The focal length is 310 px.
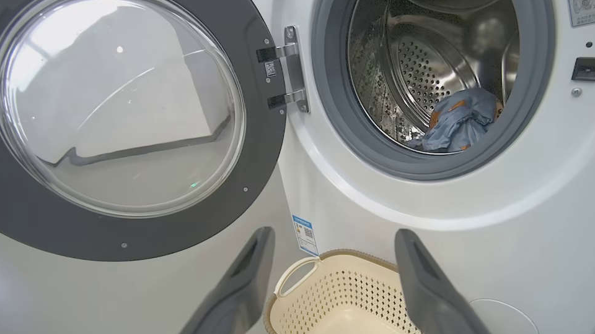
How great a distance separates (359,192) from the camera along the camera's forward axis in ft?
1.775

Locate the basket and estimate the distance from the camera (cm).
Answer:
[350, 329], 55.0 cm

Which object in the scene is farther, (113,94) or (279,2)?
(279,2)

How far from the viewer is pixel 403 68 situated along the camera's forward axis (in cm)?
69.1

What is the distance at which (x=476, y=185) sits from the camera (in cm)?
38.3

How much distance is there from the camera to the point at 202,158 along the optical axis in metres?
0.479

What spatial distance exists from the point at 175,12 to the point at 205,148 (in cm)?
18.2

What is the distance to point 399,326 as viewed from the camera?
1.679 feet

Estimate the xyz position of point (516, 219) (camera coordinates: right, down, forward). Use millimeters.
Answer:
(269, 64, 342)

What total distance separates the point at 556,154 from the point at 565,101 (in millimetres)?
58

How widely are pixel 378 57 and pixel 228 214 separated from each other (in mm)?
480

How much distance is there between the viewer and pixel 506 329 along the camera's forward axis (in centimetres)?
40.9

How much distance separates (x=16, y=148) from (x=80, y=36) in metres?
0.148

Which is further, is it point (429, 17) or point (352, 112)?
point (429, 17)

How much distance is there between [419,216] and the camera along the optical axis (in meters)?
0.466

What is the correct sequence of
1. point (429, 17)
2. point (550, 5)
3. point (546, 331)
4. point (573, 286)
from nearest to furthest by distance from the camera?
point (550, 5) → point (573, 286) → point (546, 331) → point (429, 17)

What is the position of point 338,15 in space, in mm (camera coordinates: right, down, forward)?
(63, -225, 461)

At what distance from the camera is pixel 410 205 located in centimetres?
47.3
